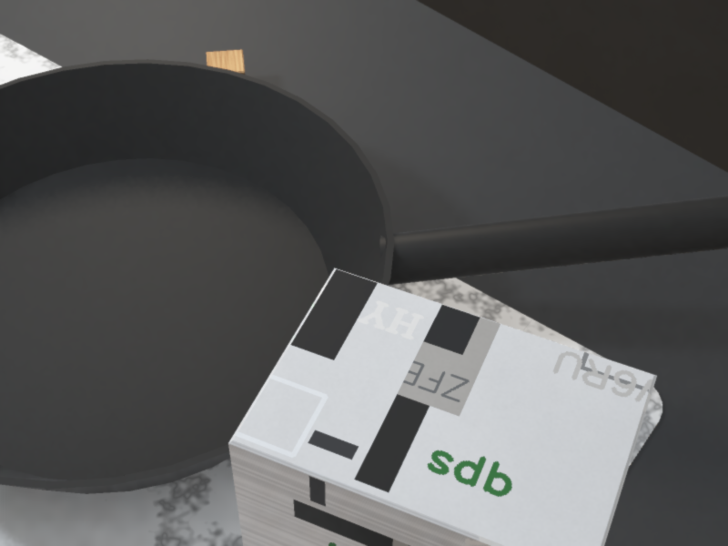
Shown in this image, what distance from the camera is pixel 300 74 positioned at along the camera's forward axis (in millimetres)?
602

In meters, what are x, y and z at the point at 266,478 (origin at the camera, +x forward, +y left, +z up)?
(0.262, 0.024, -0.049)

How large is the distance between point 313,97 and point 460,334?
1.092ft

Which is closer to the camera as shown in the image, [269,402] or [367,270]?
[269,402]

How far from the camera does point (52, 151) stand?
535 mm

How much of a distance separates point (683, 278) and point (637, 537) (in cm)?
14.0

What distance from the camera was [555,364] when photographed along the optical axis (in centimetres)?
27.3

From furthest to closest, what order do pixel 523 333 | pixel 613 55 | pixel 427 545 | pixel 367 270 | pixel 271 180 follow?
1. pixel 613 55
2. pixel 271 180
3. pixel 367 270
4. pixel 523 333
5. pixel 427 545

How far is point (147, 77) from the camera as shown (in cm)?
53.4

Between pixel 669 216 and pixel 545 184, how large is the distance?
4.49 inches

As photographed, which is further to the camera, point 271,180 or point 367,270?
point 271,180

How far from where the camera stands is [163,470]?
14.99 inches

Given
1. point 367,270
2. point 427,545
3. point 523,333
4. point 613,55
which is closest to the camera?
point 427,545

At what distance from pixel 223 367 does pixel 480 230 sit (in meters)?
0.123

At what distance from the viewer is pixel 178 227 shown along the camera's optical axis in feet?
1.692

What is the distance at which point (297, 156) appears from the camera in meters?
0.519

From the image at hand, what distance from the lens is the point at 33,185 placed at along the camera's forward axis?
1.749 feet

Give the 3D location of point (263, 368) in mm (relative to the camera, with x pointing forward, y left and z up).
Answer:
(461, 43, -40)

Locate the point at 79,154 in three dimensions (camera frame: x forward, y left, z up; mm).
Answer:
(541, 142, 59)

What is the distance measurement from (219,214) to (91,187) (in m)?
0.067

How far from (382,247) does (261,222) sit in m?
0.086

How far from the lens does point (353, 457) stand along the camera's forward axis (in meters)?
0.254

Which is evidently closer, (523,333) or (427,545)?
(427,545)
